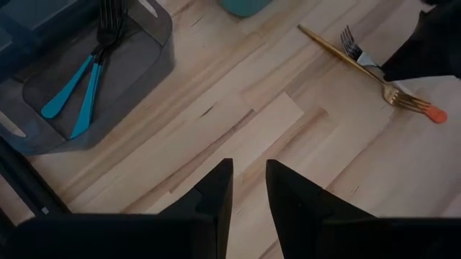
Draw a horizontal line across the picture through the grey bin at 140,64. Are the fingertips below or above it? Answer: Below
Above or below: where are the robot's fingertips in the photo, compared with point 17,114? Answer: Below
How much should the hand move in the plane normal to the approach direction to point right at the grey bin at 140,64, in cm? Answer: 13.5 cm left, 3.4 cm up
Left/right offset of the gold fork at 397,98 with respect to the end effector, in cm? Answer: 23.1 cm right
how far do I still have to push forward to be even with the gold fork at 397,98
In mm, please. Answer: Approx. 237 mm
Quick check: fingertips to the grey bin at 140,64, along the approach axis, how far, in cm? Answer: Approx. 23.0 cm
